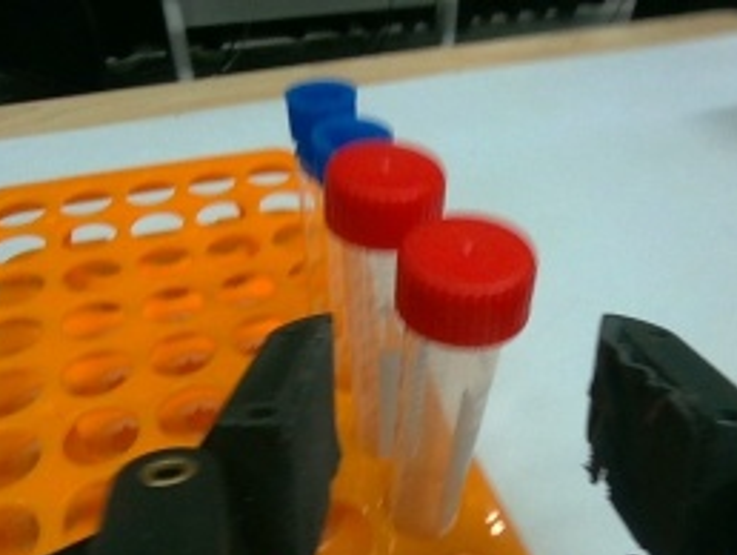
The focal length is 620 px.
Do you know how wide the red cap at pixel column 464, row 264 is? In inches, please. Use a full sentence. A gripper closing on the red cap at pixel column 464, row 264 needs an opening of about 0.8 inches.
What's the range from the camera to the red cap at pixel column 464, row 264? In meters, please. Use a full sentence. Looking through the camera, the red cap at pixel column 464, row 264 is about 0.089 meters away.
